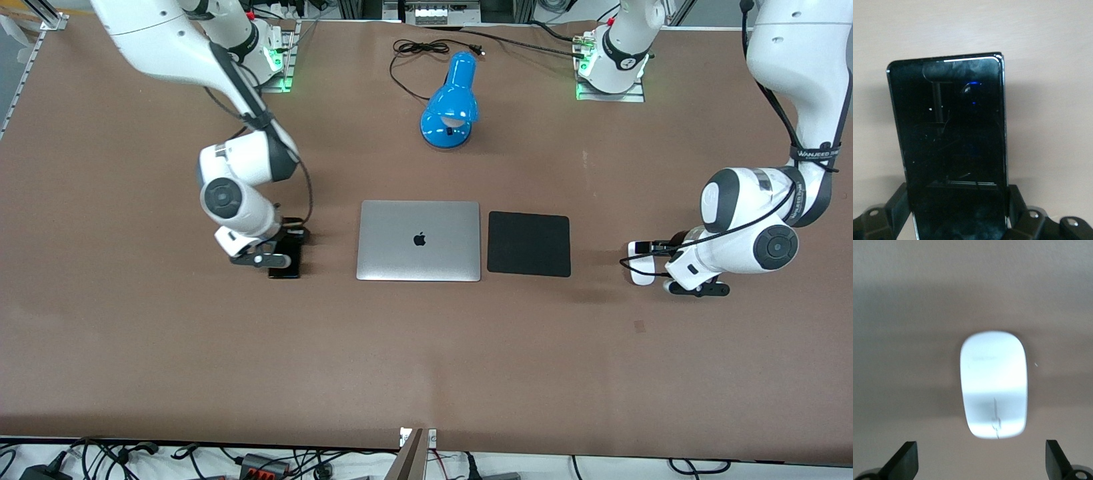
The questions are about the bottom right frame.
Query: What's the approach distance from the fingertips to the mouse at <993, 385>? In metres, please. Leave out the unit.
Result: 0.042
